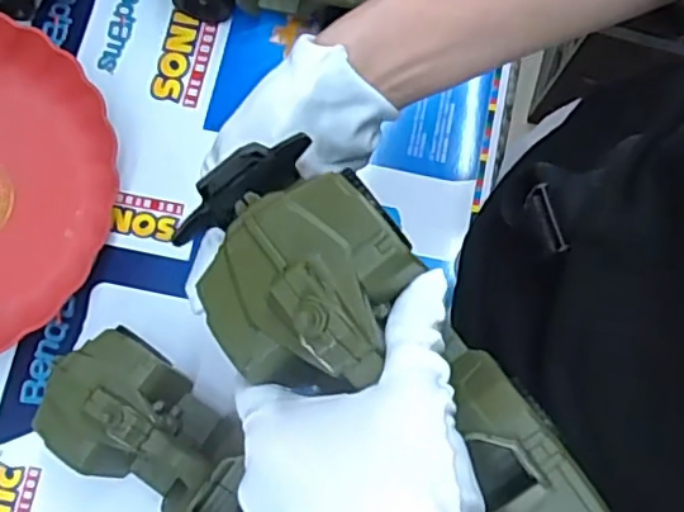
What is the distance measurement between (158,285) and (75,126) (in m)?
0.129

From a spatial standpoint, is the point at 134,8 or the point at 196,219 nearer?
the point at 196,219

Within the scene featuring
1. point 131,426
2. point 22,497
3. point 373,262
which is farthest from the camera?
point 22,497

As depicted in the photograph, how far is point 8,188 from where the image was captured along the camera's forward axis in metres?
0.518

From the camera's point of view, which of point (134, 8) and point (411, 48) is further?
point (134, 8)

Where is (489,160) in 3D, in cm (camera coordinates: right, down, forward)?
(11.0, -7.1, 53.7)

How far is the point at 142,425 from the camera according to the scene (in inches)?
16.58

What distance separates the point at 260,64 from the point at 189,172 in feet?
0.330

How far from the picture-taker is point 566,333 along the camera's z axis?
0.980ft

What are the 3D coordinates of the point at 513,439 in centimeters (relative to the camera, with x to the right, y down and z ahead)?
(6.1, 6.5, 25.5)

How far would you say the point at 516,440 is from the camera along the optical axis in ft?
0.835

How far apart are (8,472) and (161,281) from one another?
16.2 cm

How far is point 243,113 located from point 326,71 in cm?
4.5

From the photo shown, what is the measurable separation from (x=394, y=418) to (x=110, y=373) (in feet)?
0.823

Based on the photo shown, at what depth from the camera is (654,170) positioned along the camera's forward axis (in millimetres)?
255

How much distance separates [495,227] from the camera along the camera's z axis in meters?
0.357

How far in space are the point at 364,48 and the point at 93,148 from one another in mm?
273

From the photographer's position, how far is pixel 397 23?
0.319m

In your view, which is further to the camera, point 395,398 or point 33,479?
point 33,479

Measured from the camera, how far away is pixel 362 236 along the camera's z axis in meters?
0.267

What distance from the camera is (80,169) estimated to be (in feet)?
1.694

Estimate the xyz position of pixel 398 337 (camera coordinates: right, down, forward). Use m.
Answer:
(0.021, 0.031, 0.269)

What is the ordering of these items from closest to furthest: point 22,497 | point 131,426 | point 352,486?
point 352,486, point 131,426, point 22,497
